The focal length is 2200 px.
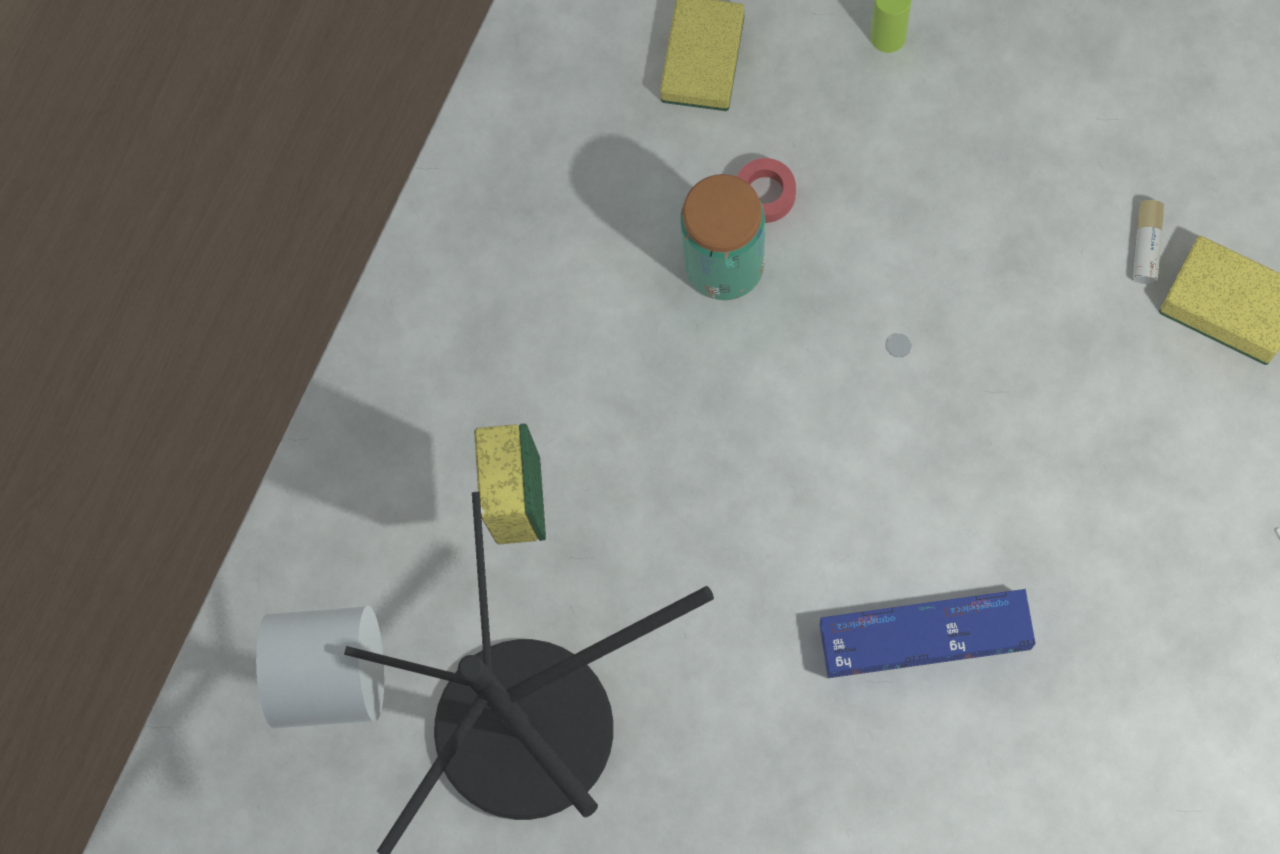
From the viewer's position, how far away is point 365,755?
1.835m

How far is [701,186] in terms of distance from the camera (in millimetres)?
1800

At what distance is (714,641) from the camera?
1.843 m

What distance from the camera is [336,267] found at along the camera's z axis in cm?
269.1

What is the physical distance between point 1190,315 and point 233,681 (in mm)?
865

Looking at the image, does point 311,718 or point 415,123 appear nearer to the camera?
point 311,718

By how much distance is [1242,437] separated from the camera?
1863 mm

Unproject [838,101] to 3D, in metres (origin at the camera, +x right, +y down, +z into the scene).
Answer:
(0.177, -0.290, 1.960)

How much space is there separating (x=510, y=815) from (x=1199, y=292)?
72.3 centimetres

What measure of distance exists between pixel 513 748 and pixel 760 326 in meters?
0.420

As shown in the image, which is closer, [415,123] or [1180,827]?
[1180,827]

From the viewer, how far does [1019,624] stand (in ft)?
5.901

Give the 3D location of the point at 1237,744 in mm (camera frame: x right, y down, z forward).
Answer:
(488, 259, 1799)

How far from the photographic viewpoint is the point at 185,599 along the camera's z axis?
259.6 cm

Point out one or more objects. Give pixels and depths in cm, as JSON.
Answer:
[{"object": "jar", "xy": [723, 237], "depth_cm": 178.8}, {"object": "mug", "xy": [319, 667], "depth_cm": 158.6}]

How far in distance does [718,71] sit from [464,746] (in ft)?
2.064

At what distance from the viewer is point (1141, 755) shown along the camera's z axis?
1801 millimetres

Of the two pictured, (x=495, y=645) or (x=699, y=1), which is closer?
(x=495, y=645)
